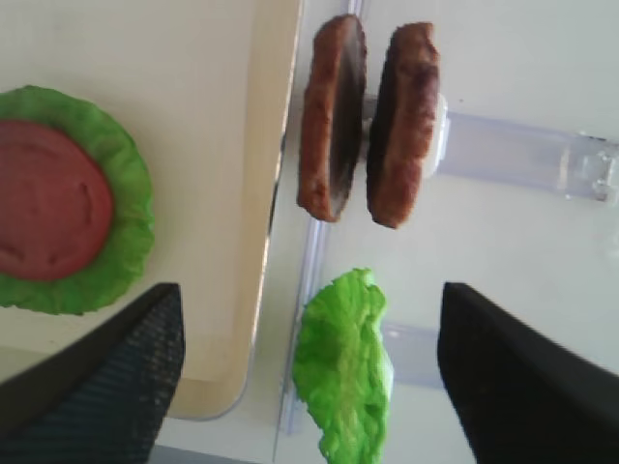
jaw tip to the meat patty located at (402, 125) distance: 3.3 inches.
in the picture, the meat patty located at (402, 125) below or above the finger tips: Above.
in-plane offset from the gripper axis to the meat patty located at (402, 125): Right: 1.3 inches, up: 1.4 inches.
